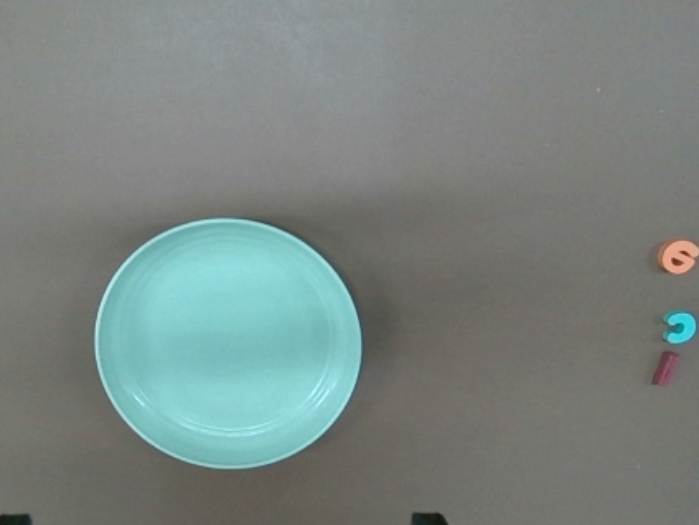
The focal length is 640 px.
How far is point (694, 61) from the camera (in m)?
0.440
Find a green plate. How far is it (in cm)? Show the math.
Position in the image: (228, 332)
Edges: (96, 344), (360, 344)
Apparent size = 360 - 96 = 264 px
Physical size ≈ 19.6 cm
Depth = focal length * physical size / apparent size = 640 * 19.6 / 264 = 47.5 cm
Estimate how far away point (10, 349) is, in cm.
50.2
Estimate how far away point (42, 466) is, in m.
0.528
